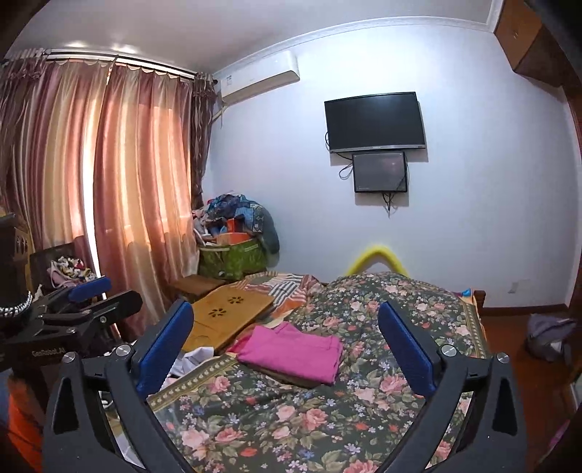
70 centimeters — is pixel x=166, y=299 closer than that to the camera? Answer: nope
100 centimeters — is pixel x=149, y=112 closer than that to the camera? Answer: nope
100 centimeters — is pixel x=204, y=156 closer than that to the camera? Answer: nope
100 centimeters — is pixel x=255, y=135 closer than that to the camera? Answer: nope
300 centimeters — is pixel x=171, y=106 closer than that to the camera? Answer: yep
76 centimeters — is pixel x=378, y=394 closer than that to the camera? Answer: yep
